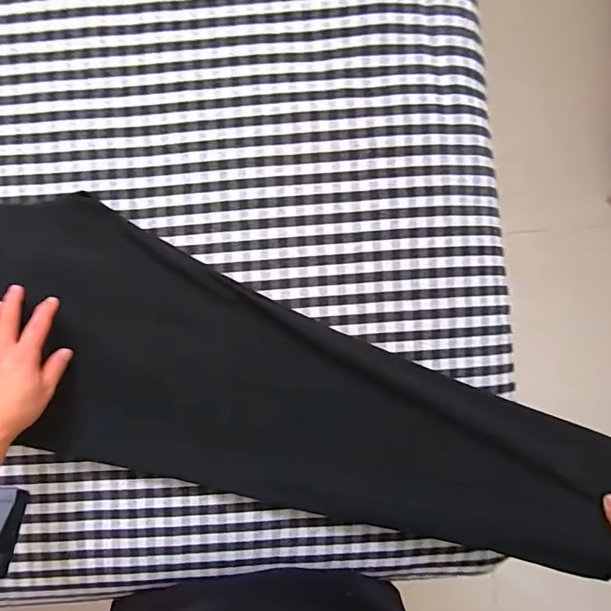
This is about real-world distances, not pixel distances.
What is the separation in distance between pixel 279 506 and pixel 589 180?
5.119 ft

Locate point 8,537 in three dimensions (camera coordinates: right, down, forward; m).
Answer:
(-0.248, 0.194, 0.316)

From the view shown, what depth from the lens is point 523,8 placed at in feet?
5.84

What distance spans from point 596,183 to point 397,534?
1.46m

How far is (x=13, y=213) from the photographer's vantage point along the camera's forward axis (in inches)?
19.61

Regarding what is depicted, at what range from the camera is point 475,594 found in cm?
150.0

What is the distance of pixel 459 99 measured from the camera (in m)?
0.61

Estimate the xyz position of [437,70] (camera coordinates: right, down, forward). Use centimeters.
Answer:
(14.4, -27.4, 60.8)

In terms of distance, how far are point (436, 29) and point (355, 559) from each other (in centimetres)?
64.7

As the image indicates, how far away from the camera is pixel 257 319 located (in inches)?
22.88

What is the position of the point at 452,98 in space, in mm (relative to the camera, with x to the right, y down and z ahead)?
(161, -240, 606)

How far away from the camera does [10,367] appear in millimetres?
409

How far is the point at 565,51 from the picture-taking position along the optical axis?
1683mm

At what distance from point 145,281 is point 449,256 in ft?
1.21

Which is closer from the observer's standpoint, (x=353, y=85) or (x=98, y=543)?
(x=98, y=543)

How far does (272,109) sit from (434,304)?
299 mm

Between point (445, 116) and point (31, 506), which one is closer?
point (31, 506)

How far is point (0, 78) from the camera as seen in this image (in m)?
0.51

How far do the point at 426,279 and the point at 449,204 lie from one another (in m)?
0.09

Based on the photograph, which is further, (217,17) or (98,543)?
(217,17)

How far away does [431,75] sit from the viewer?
0.60 metres
